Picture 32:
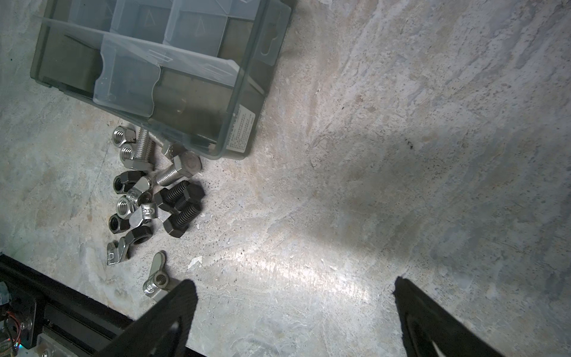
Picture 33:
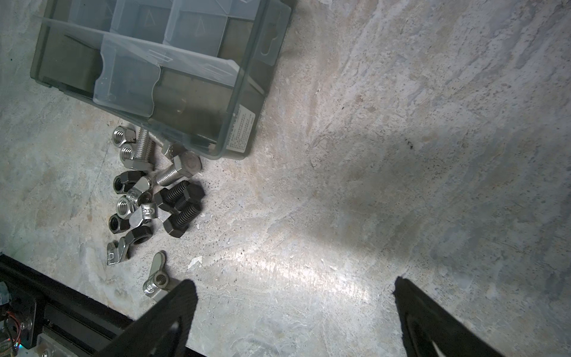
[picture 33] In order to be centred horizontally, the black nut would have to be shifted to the right.
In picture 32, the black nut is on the left.
